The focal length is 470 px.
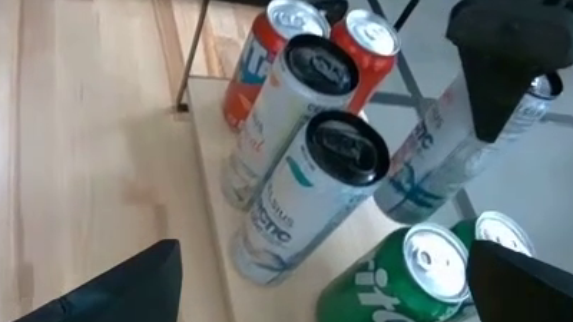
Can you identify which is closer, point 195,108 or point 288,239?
point 288,239

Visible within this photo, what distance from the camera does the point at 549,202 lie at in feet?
6.71

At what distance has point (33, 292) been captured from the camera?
348 millimetres

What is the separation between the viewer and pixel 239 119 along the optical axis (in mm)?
431

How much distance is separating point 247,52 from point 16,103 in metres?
0.22

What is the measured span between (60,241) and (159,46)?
0.845ft

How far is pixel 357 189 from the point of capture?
258 mm

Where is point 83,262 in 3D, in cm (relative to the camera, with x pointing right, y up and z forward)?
(-16.4, -8.2, 37.3)

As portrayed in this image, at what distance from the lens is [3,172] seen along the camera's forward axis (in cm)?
39.2

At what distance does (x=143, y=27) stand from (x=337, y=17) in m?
0.28

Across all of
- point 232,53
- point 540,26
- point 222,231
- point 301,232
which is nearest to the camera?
point 540,26

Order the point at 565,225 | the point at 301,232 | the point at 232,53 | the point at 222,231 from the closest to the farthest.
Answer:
1. the point at 301,232
2. the point at 222,231
3. the point at 232,53
4. the point at 565,225

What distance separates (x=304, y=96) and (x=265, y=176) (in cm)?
8.7

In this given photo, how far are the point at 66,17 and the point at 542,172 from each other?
2189 millimetres

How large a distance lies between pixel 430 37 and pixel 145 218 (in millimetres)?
2342

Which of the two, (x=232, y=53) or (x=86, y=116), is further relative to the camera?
(x=232, y=53)

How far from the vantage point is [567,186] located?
215.8cm

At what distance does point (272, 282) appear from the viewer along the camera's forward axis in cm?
36.3

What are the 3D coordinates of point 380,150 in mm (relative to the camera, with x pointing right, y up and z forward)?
(56, 6, 276)

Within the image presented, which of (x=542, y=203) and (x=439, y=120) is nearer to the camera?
(x=439, y=120)

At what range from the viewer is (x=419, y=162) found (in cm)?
33.4

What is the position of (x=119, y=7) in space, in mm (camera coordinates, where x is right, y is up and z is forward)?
(-193, 177, 551)

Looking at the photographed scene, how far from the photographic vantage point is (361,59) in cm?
39.4
